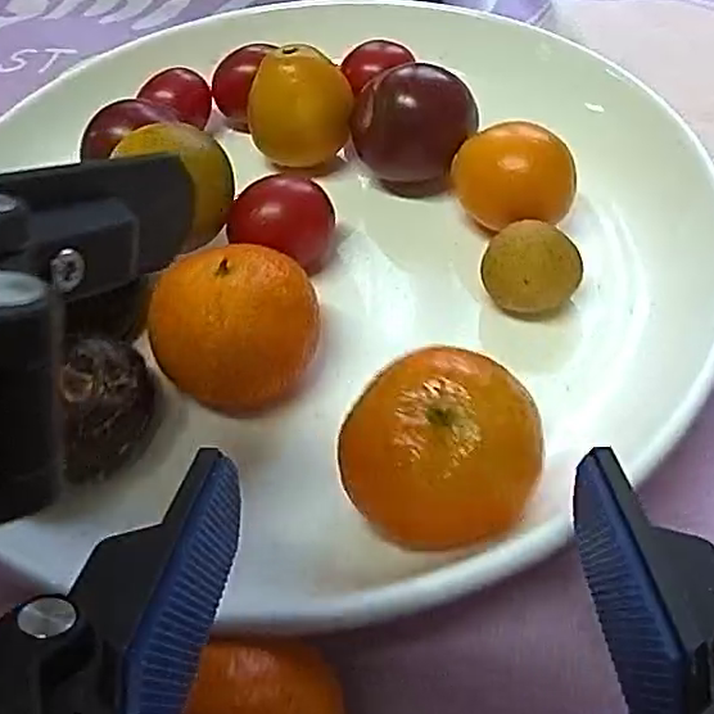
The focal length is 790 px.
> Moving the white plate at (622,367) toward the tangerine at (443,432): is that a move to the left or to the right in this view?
left
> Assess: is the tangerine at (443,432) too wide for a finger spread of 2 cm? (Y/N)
Y
